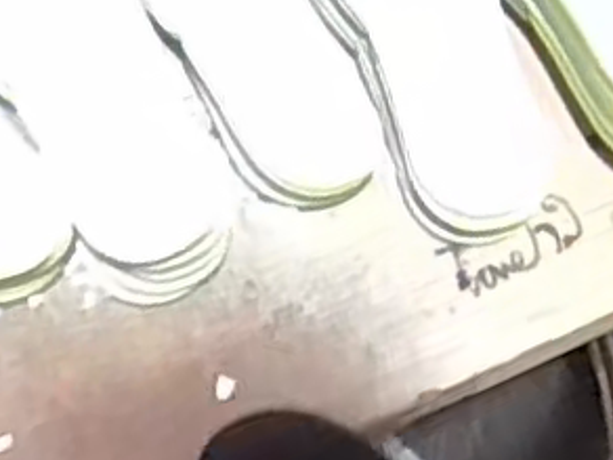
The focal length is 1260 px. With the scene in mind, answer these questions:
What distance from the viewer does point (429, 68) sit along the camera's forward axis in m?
0.649

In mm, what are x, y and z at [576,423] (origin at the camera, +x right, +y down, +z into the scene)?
(150, 107, 703)

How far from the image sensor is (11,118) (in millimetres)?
600

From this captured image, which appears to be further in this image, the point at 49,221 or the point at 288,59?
the point at 288,59

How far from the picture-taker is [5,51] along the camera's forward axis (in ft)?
2.064

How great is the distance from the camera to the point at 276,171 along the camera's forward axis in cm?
63.4

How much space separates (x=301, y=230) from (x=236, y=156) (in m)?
0.052

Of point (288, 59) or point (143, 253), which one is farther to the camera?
point (288, 59)

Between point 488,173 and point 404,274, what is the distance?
0.229ft

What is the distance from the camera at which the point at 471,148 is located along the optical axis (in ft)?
2.108

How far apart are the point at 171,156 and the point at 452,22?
16.7 cm

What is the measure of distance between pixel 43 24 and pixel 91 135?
7.9 centimetres

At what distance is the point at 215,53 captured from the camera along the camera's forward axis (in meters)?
0.666

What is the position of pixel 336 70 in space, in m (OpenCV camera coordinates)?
(0.016, -0.084, 0.659)

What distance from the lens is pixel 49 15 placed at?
656mm

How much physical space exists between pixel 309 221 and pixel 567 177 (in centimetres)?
13.4

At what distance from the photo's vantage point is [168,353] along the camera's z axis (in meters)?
0.593

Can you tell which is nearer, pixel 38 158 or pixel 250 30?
pixel 38 158

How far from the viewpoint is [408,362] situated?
59.0 centimetres

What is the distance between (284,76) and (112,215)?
129 millimetres

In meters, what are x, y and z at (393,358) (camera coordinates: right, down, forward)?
(0.041, 0.060, 0.592)
